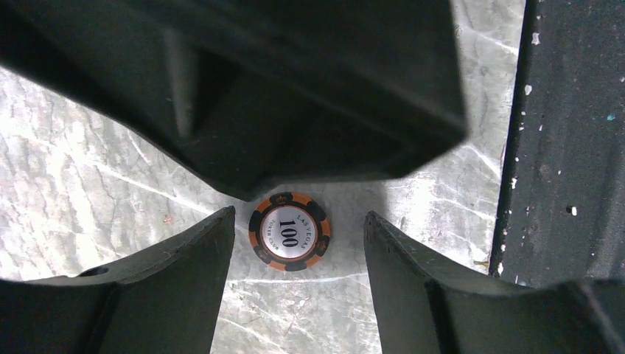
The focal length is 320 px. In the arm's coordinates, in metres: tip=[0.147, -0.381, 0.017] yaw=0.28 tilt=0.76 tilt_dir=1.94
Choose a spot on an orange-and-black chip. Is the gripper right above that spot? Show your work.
Orange-and-black chip: at (289, 231)
Where the gripper would land: (300, 213)
Error right in the picture: about -0.005 m
Error up in the picture: about -0.009 m
Picture right, in the arm's axes = (cos(yaw), sin(yaw)) = (cos(0.28), sin(0.28)) = (0.961, 0.276)
Picture up, in the arm's axes = (-sin(yaw), cos(yaw)) = (-0.276, 0.961)
Move = error right * picture right + error up * picture up = -0.005 * (0.961, 0.276) + (-0.009) * (-0.276, 0.961) = (-0.002, -0.010) m
New position = tip + move = (0.147, -0.381) + (-0.002, -0.010) = (0.145, -0.391) m
Length of the move = sqrt((-0.002)^2 + (-0.010)^2) = 0.010 m
Lined up (within 0.02 m)? 0.010 < 0.02, so yes
